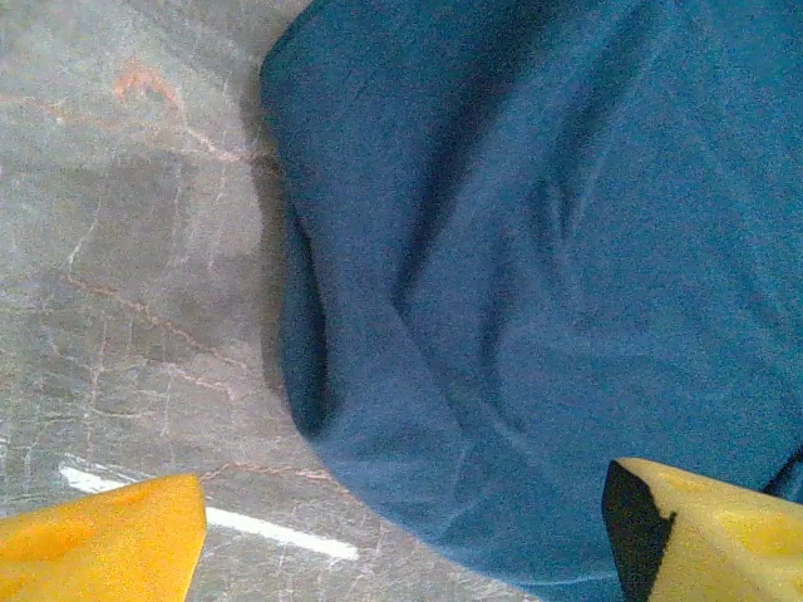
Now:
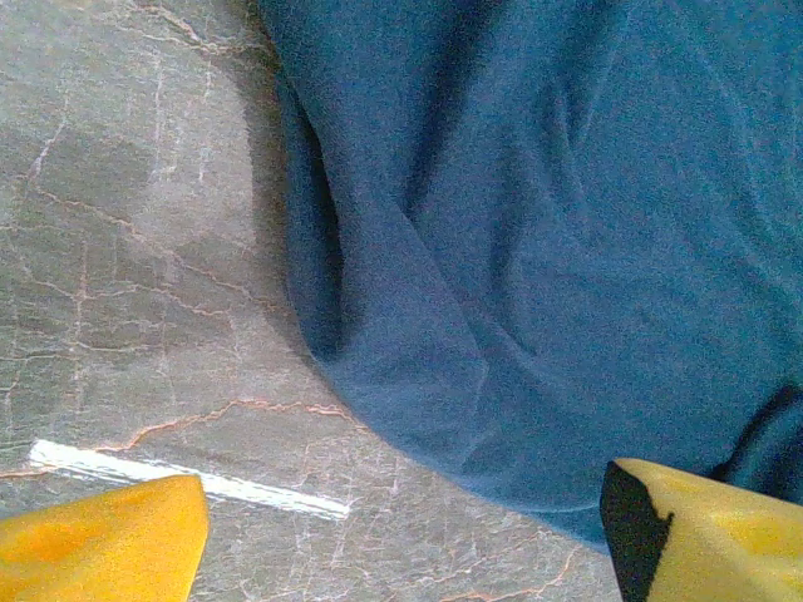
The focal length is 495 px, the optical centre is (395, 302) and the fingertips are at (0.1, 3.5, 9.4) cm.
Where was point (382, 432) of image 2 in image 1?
[365, 499]
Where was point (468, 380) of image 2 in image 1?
[449, 456]
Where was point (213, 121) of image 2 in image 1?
[224, 217]
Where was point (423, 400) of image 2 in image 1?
[402, 474]
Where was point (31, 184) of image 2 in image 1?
[64, 275]
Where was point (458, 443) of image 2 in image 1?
[438, 515]
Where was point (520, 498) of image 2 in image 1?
[503, 569]
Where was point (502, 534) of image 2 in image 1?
[486, 600]
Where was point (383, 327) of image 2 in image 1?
[364, 410]
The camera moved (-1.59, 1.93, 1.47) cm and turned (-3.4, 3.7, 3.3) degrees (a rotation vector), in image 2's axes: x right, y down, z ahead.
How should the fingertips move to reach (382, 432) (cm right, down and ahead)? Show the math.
Match in image 1: (365, 499)
Lens distortion: small
Corrected for the turn = (365, 499) rotated by (3.4, -3.7, -3.3) degrees = (344, 469)
Parallax in x = 344 - 382 = -38 px
Pixels from centre = 344 - 395 = -51 px
Depth = (focal length * move right - pixels from centre * move ahead) / parallax = (495 * (-1.59) - (-51) * 1.47) / (-38) = (-787.05 - (-74.97)) / (-38) = -712.08 / (-38) = 18.7 cm
Right of the camera = (x - centre x) * depth / focal length = (382 - 395) * 18.7 / 495 = -0.5 cm
Down from the camera = (y - centre y) * depth / focal length = (432 - 302) * 18.7 / 495 = 4.9 cm
From the fingertips = (right, down, depth) - fingertips = (-0.5, 4.9, 18.7) - (0.1, 3.5, 9.4) = (-0.6, 1.4, 9.3) cm
Would the fingertips close on that exact spot? no
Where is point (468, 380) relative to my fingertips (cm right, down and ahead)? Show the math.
Match in image 1: (449, 456)
Lens distortion: small
Corrected for the turn = (449, 456) rotated by (3.4, -3.7, -3.3) degrees = (424, 421)
Parallax in x = 424 - 468 = -44 px
Pixels from centre = 424 - 395 = 29 px
Depth = (focal length * move right - pixels from centre * move ahead) / parallax = (495 * (-1.59) - 29 * 1.47) / (-44) = (-787.05 - 42.63) / (-44) = -829.68 / (-44) = 18.9 cm
Right of the camera = (x - centre x) * depth / focal length = (468 - 395) * 18.9 / 495 = 2.8 cm
Down from the camera = (y - centre y) * depth / focal length = (380 - 302) * 18.9 / 495 = 3.0 cm
From the fingertips = (right, down, depth) - fingertips = (2.8, 3.0, 18.9) - (0.1, 3.5, 9.4) = (2.7, -0.5, 9.5) cm
Would the fingertips close on that exact spot? no
